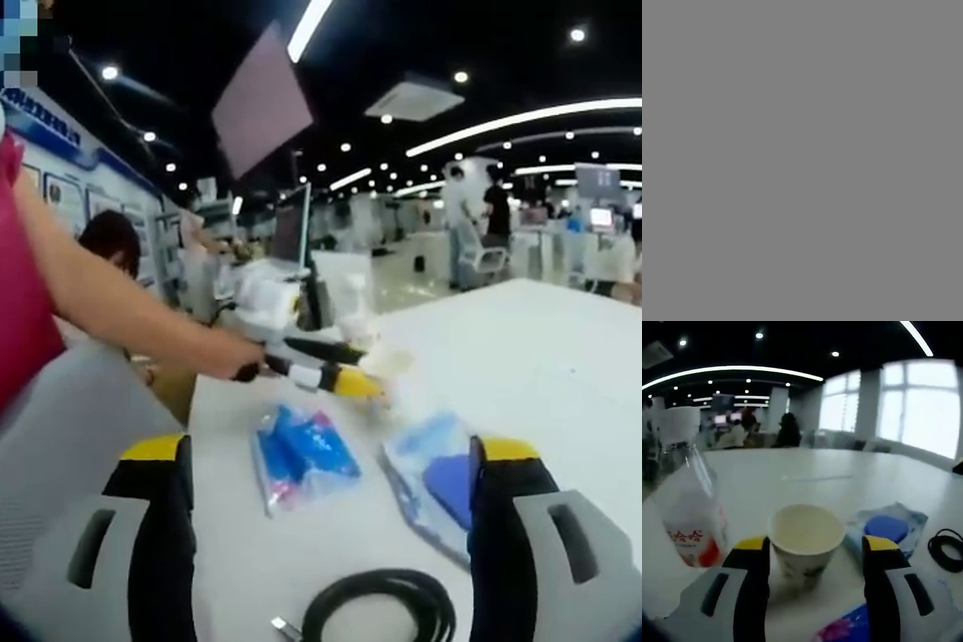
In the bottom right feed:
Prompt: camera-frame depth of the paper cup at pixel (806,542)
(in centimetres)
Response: 11.0

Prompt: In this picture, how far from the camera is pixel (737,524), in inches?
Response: 8.9

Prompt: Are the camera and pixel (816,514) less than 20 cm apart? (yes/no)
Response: yes

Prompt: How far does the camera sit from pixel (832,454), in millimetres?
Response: 954

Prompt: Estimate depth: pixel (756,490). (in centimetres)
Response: 35.9

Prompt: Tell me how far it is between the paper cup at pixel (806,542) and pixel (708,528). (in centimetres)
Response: 7.8

